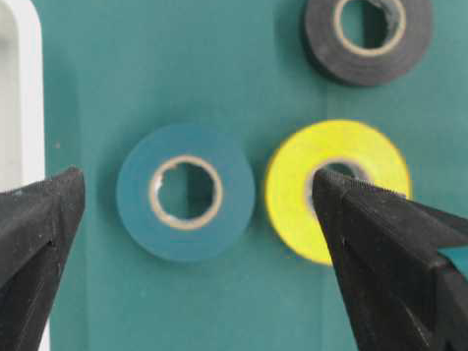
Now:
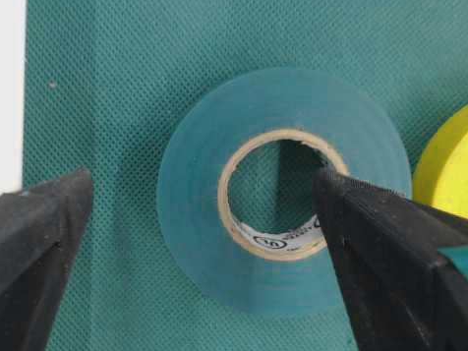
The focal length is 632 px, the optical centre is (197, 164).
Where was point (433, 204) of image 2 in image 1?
[268, 189]
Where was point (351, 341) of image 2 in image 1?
[240, 279]
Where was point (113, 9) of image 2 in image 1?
[87, 100]
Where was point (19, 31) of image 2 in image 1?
[39, 115]
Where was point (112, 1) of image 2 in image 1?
[86, 96]
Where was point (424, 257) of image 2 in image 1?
on the gripper
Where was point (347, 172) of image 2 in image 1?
[219, 175]
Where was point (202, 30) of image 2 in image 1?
[137, 108]
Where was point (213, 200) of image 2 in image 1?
[148, 197]
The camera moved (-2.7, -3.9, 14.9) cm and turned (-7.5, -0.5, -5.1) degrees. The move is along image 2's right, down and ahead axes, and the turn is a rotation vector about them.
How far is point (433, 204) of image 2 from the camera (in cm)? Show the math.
Match in image 1: (268, 189)
Lens distortion: small
Corrected for the turn = (268, 189) rotated by (7.5, 0.5, 5.1) degrees = (275, 113)
Shift in x = 275 - 433 = -158 px
Pixels from centre = 275 - 197 = 78 px
Depth = (focal length * move right - pixels from centre * move ahead) / shift = (632 * (-2.7) - 78 * 14.9) / (-158) = (-1706.4 - 1162.2) / (-158) = -2868.6 / (-158) = 18.2 cm
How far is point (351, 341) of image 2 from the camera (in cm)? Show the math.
Match in image 1: (240, 279)
Lens distortion: small
Corrected for the turn = (240, 279) rotated by (7.5, 0.5, 5.1) degrees = (238, 199)
Shift in y = 199 - 341 = -142 px
Pixels from centre = 199 - 164 = 35 px
Depth = (focal length * move down - pixels from centre * move ahead) / shift = (632 * (-3.9) - 35 * 14.9) / (-142) = (-2464.8 - 521.5) / (-142) = -2986.3 / (-142) = 21.0 cm
